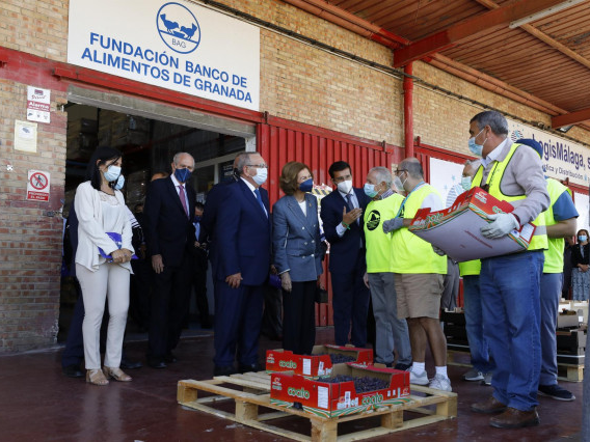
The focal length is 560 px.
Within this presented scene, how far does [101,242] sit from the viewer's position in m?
4.20

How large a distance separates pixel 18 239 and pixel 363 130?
237 inches

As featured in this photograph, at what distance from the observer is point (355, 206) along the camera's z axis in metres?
5.49

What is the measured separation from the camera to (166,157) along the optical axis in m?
11.3

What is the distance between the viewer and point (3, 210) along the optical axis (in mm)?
5841

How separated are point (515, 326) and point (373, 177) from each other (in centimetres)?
205

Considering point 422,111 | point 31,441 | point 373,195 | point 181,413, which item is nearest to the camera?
point 31,441

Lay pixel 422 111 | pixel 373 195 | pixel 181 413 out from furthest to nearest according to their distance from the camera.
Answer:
pixel 422 111, pixel 373 195, pixel 181 413

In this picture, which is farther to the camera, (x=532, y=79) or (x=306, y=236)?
(x=532, y=79)

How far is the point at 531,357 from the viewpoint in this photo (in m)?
3.23

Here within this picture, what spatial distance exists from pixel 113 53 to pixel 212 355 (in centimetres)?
380

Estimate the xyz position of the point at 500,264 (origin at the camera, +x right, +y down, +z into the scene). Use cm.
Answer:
(121, 25, 331)

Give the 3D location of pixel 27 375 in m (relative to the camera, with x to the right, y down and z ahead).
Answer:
(-2.24, 1.29, 4.69)

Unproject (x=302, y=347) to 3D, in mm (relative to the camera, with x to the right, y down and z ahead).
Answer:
(67, 1088, 4840)

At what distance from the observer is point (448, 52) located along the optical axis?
11.2m

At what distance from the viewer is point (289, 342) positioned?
4.74 meters

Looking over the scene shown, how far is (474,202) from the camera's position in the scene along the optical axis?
9.79ft

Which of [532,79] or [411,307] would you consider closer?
[411,307]

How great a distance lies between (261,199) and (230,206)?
39 centimetres

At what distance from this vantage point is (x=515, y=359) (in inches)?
128

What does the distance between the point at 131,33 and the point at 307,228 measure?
383cm

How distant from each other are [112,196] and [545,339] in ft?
11.5

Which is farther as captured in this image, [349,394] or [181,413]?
[181,413]
